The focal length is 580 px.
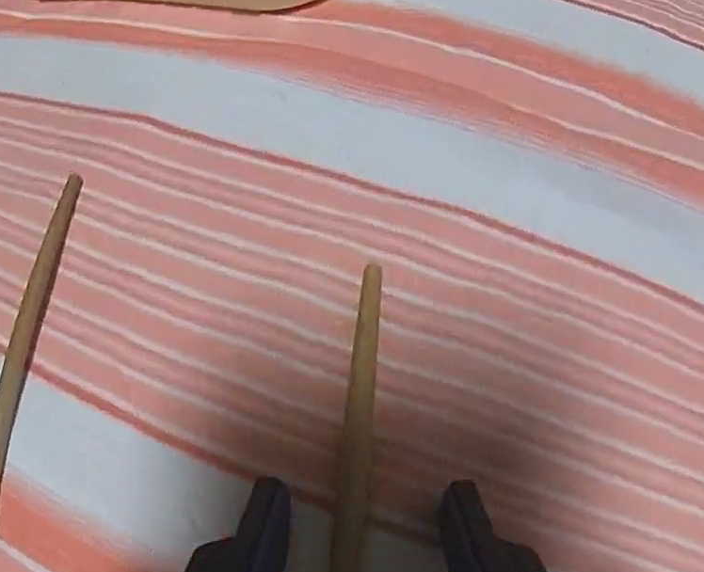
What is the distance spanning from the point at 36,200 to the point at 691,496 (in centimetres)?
20.3

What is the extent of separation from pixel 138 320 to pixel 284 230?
1.76 inches

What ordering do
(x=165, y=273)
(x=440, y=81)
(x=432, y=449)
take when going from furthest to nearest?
(x=440, y=81) > (x=165, y=273) > (x=432, y=449)

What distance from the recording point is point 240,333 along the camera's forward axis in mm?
141

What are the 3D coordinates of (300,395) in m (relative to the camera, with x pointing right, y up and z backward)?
(-0.012, -0.026, -0.134)

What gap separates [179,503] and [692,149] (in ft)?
0.589

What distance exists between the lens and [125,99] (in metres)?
0.176

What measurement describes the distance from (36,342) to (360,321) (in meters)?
0.089

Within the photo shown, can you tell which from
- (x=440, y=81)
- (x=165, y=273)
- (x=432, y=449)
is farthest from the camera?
(x=440, y=81)

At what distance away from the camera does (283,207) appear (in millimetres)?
155

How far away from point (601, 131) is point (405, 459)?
0.114 m

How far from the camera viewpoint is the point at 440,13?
0.610 ft

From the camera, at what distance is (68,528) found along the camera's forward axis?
0.122 m

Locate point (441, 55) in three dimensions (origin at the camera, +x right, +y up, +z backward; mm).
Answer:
(28, 75, -176)

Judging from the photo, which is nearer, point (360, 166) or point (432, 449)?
point (432, 449)

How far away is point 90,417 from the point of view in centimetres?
13.4

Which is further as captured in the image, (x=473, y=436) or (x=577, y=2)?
(x=577, y=2)

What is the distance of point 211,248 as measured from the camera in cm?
15.1

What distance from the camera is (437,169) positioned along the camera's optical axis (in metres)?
0.158

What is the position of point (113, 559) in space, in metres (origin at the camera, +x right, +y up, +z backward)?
(-0.058, -0.064, -0.119)

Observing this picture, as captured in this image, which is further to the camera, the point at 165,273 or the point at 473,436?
the point at 165,273

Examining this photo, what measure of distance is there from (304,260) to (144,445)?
61mm

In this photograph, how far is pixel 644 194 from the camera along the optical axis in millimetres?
153
